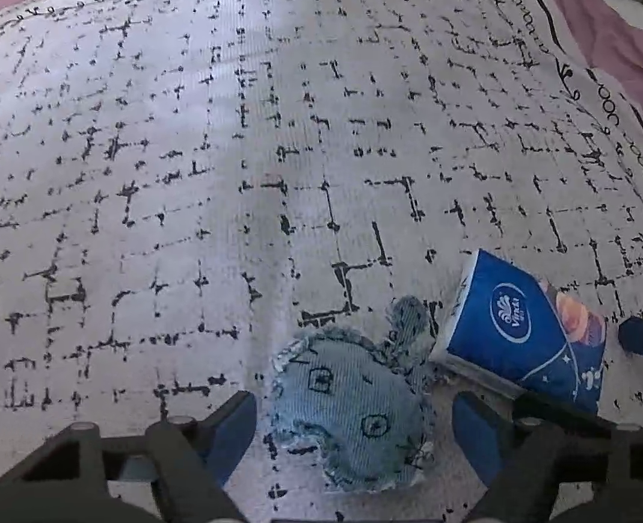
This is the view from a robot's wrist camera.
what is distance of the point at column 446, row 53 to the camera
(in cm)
Maybe 28.8 centimeters.
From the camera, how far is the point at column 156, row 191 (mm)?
Close to 216 millimeters.
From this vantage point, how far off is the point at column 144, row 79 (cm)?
Its depth is about 27.0 centimeters.
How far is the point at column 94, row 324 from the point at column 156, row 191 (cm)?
Just about 7.4 centimeters.
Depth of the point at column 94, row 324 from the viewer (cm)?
It's roughly 17.8 centimeters from the lens.
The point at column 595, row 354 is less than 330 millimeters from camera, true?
yes
